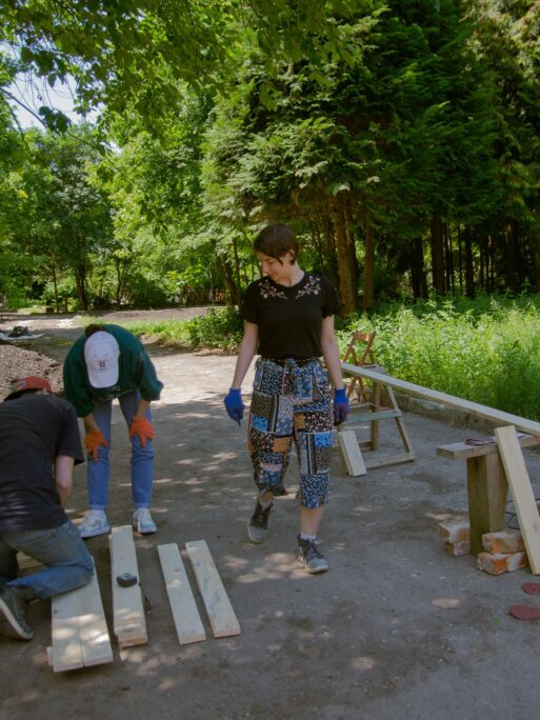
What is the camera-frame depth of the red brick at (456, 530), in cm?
419.1
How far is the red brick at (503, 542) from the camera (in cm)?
391.8
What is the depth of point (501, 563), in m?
3.875
